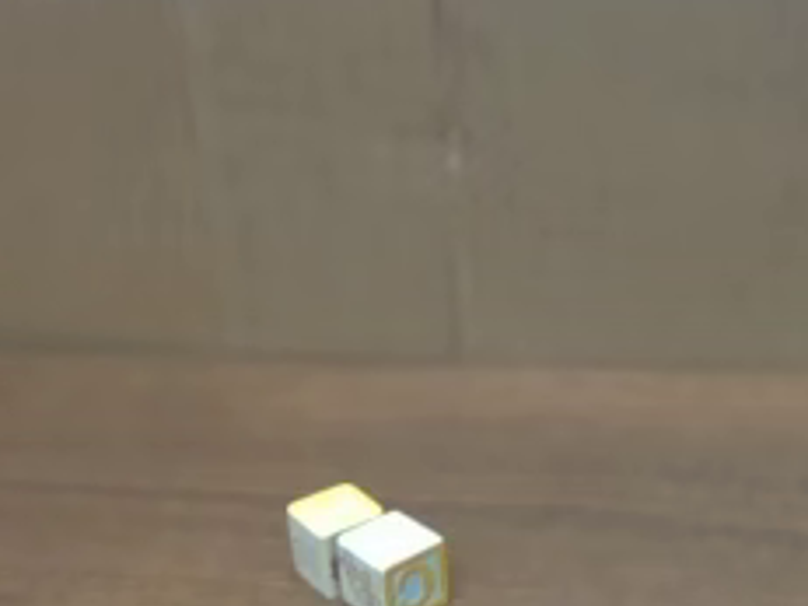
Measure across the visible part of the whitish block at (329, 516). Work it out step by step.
Physical size ≈ 3.9 cm
Edges: (301, 572), (346, 485)
Size in the image = √((346 - 301)² + (572 - 485)²) = 98 px
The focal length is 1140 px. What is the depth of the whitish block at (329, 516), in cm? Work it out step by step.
Depth = focal length × physical size / size in the image = 1140 × 3.9 / 98 = 45.4 cm
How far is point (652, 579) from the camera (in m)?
0.445
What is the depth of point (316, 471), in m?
0.550
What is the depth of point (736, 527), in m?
0.474
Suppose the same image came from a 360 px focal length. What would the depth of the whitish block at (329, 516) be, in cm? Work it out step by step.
Depth = focal length × physical size / size in the image = 360 × 3.9 / 98 = 14.3 cm
